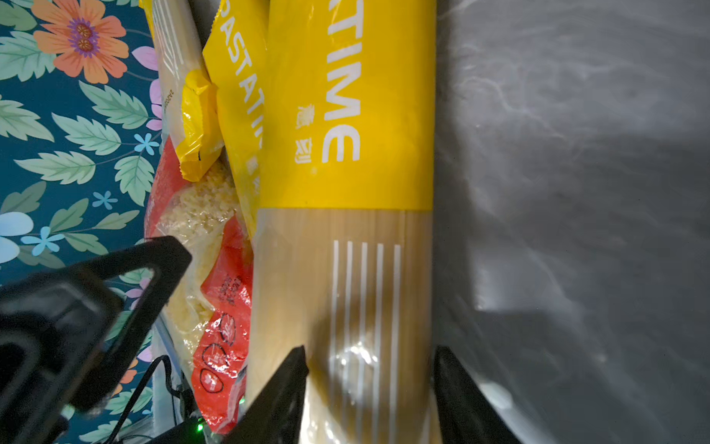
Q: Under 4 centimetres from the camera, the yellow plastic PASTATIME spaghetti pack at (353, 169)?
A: nope
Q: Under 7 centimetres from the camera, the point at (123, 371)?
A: nope
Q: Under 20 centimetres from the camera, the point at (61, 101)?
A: nope
